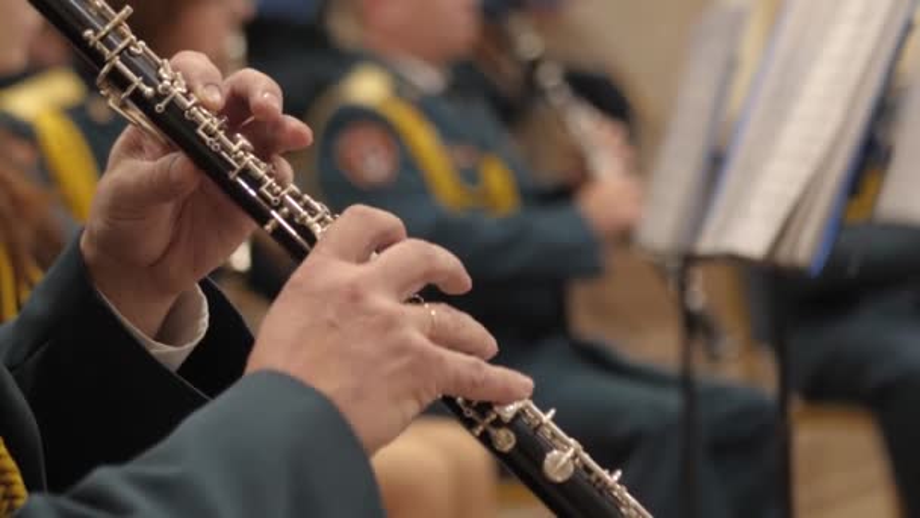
> Tell me the distance from the viewpoint to the blurred woodwind instrument. Give it in feet. Number only.
10.5
> Tell me the distance from the viewpoint to the white shirt cuff. Give it in feet. Number only.
4.6
> Tell me the distance from the viewpoint to point (18, 197). Give it in feet. Number only.
5.6
> Tell me the distance from the viewpoint to point (309, 223). Give it in feet. Number only.
4.1
> Tell me the distance from the viewpoint to point (363, 386). Give it in feet. Number only.
3.8
> Tell me the distance from the viewpoint to point (338, 426). Give it in feet. Number only.
3.7
